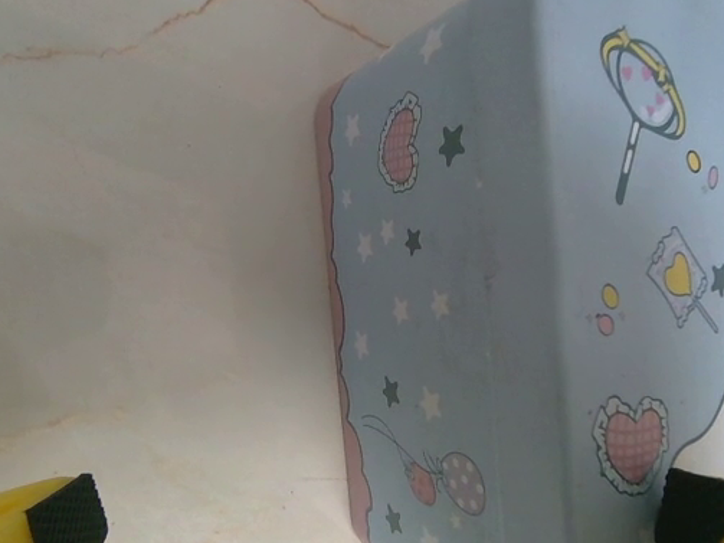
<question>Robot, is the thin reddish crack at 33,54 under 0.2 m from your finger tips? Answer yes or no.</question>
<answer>yes</answer>
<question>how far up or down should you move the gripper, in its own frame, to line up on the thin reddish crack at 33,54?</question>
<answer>up: 0.067 m</answer>
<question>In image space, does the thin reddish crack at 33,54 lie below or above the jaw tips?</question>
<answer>above</answer>
